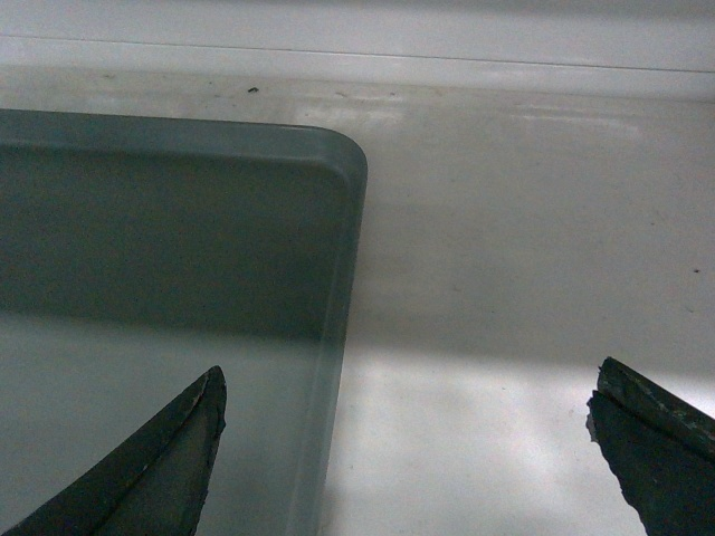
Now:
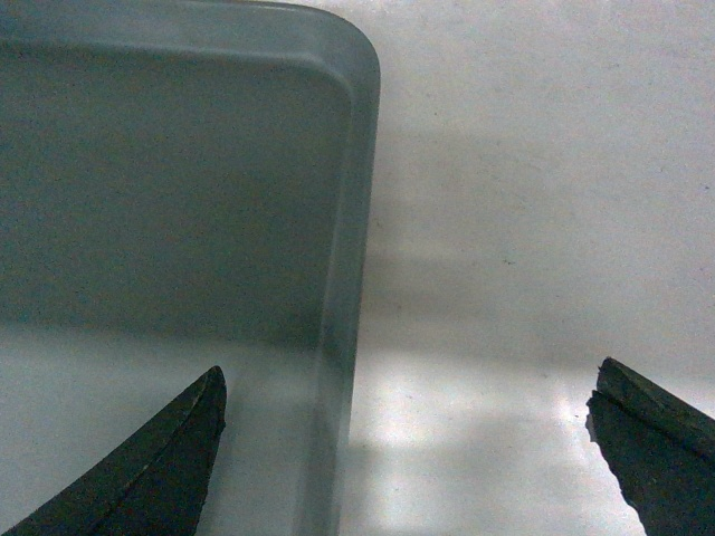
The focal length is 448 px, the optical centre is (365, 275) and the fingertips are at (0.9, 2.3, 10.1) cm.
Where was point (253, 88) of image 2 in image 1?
[279, 181]
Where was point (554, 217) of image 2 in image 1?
[490, 260]
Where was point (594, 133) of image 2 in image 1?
[521, 206]
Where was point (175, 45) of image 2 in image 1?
[228, 152]
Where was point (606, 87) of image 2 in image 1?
[530, 177]
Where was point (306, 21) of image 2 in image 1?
[319, 137]
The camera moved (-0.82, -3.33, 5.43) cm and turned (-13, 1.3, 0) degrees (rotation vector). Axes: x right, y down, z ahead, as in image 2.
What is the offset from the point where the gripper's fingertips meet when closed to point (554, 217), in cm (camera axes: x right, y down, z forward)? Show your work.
Match in image 1: (490, 260)
Lens distortion: small
With the camera's turn undone = (490, 260) rotated by (13, -1.3, 0) degrees = (483, 156)
Disparity in x = 483 - 554 = -71 px
Pixels from centre = 483 - 365 = 118 px
Depth = (focal length * move right - pixels from centre * move ahead) / disparity = (448 * (-0.82) - 118 * 5.43) / (-71) = (-367.36 - 640.74) / (-71) = -1008.1 / (-71) = 14.2 cm
Right of the camera = (x - centre x) * depth / focal length = (554 - 365) * 14.2 / 448 = 6.0 cm
Down from the camera = (y - centre y) * depth / focal length = (217 - 275) * 14.2 / 448 = -1.8 cm
Offset = (right, down, depth) - fingertips = (6.0, -1.8, 14.2) - (0.9, 2.3, 10.1) = (5.1, -4.1, 4.1) cm
If I closed now, would that point be between the fingertips? no
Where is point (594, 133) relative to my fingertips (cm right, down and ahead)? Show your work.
Match in image 1: (521, 206)
Lens distortion: small
With the camera's turn undone = (521, 206) rotated by (13, -1.3, 0) degrees = (519, 97)
Disparity in x = 519 - 594 = -75 px
Pixels from centre = 519 - 365 = 154 px
Depth = (focal length * move right - pixels from centre * move ahead) / disparity = (448 * (-0.82) - 154 * 5.43) / (-75) = (-367.36 - 836.22) / (-75) = -1203.58 / (-75) = 16.0 cm
Right of the camera = (x - centre x) * depth / focal length = (594 - 365) * 16.0 / 448 = 8.2 cm
Down from the camera = (y - centre y) * depth / focal length = (133 - 275) * 16.0 / 448 = -5.1 cm
Offset = (right, down, depth) - fingertips = (8.2, -5.1, 16.0) - (0.9, 2.3, 10.1) = (7.3, -7.4, 5.9) cm
If I closed now, would that point be between the fingertips? no
